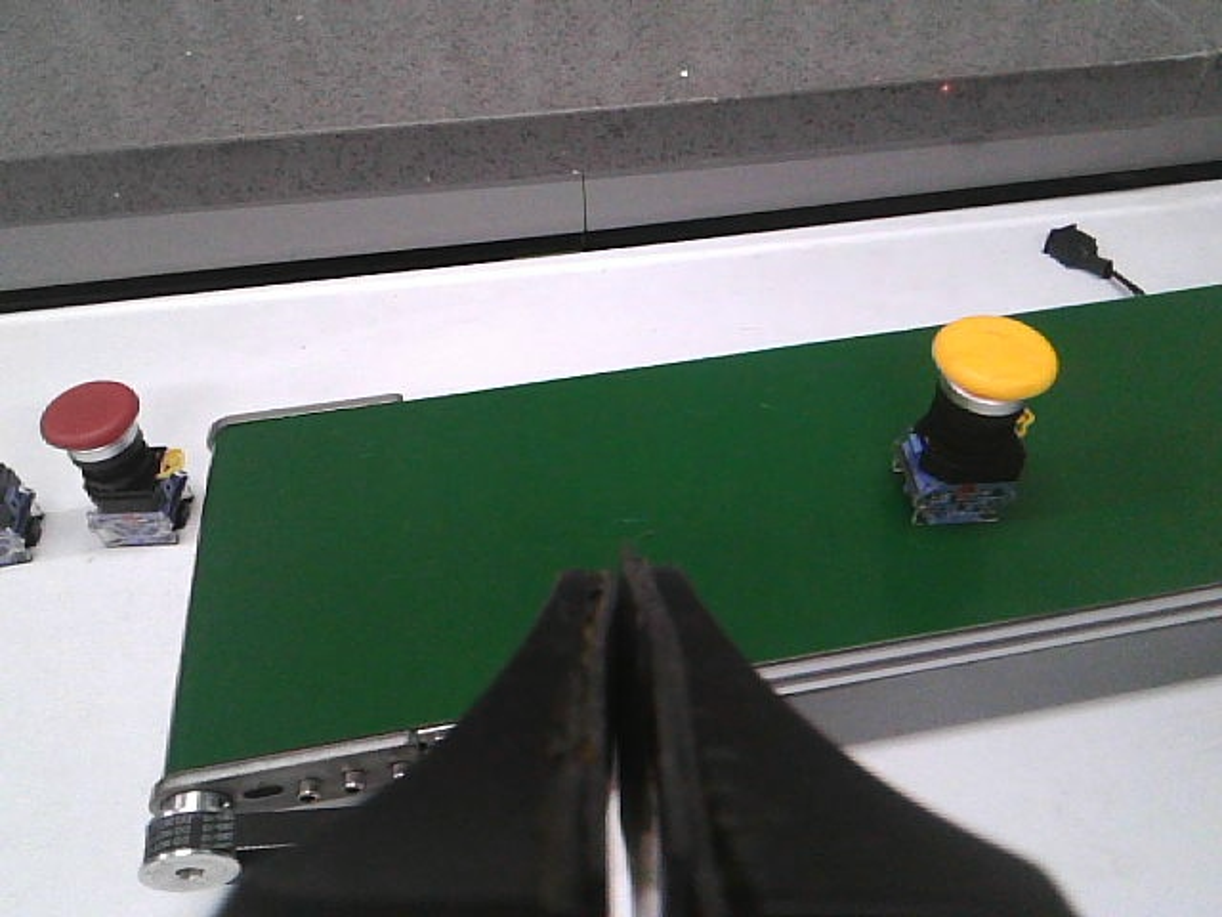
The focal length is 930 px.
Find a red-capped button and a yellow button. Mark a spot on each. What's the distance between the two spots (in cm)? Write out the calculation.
Red-capped button: pixel (90, 415), depth ≈ 38.9 cm
Yellow button: pixel (990, 354), depth ≈ 30.8 cm
Gap in the image plane ≈ 33.9 cm
Depth gap = 38.9 - 30.8 = 8.1 cm
Total distance = √(gap in the image plane² + depth gap²) = √(33.9² + 8.1²) = 34.9 cm
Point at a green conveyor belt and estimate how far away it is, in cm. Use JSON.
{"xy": [384, 545], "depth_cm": 34.7}
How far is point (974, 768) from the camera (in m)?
0.349
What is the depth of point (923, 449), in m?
0.339
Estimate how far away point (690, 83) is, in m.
0.536
